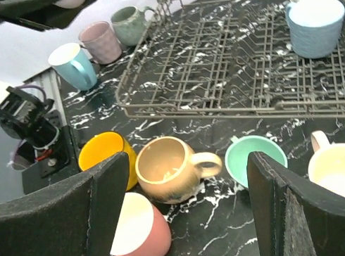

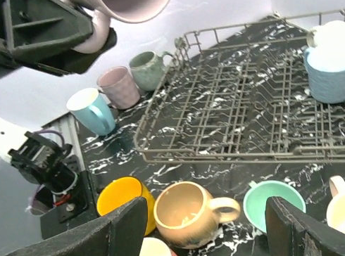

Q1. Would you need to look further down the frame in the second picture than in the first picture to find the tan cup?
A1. Yes

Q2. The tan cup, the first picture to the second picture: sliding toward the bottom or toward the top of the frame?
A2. Toward the bottom

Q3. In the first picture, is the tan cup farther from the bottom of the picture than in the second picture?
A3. Yes

